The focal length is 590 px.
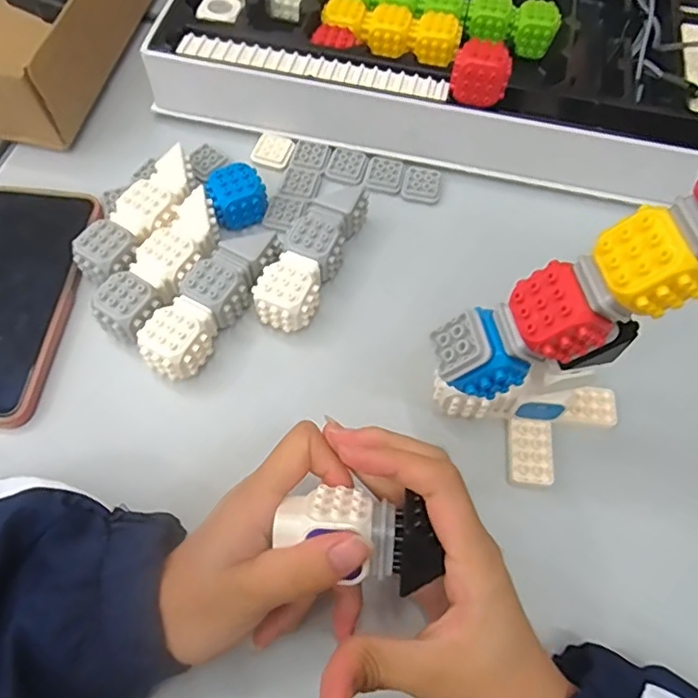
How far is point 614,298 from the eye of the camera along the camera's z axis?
22.9 centimetres

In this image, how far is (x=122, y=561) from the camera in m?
0.27

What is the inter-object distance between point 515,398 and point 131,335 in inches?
8.96

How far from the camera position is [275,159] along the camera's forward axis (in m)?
0.44

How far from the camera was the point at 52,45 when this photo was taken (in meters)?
0.39

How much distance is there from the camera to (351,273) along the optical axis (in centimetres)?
40.4

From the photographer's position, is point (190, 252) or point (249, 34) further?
point (249, 34)

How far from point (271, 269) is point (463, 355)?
0.15m

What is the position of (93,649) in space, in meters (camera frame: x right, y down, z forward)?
(-0.110, 0.130, 0.253)

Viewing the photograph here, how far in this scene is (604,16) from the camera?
1.660 ft

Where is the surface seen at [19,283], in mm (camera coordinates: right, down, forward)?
(-215, -42, 381)

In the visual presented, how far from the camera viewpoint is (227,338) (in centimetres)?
37.7

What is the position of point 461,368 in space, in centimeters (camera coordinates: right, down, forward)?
(5.0, 0.8, 26.0)

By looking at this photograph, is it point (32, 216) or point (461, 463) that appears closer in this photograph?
point (461, 463)

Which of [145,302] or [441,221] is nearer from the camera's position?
[145,302]

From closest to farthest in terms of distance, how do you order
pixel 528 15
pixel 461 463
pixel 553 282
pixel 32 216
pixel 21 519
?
pixel 553 282 < pixel 21 519 < pixel 461 463 < pixel 32 216 < pixel 528 15

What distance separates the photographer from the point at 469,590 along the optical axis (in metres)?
0.24

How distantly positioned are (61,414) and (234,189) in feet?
0.58

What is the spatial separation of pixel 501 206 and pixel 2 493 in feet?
1.16

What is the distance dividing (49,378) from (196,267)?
4.44 inches

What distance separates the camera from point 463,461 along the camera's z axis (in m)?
0.35

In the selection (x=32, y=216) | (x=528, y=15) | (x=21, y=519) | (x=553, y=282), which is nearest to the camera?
(x=553, y=282)

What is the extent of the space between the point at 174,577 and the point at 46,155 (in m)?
0.36
